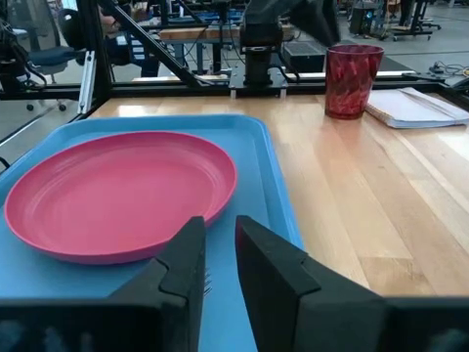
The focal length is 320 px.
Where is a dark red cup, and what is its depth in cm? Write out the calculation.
Location: (354, 60)
Opposite edges: (349, 118), (355, 44)
Size in the image = √((355 - 349)² + (118 - 44)²) = 74 px
Physical size ≈ 12.3 cm
Distance from the camera = focal length · physical size / size in the image = 320 · 12.3 / 74 = 53.2 cm
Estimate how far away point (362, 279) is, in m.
0.264
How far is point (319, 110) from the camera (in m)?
0.607
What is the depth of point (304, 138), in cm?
50.7
